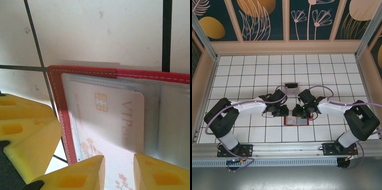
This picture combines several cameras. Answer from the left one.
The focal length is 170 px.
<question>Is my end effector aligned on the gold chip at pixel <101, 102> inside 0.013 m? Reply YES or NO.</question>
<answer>NO.</answer>
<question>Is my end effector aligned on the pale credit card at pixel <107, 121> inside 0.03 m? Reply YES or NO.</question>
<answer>YES.</answer>
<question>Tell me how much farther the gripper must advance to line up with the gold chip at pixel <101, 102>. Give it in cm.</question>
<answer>2.4</answer>
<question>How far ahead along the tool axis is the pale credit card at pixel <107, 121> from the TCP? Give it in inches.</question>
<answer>0.8</answer>
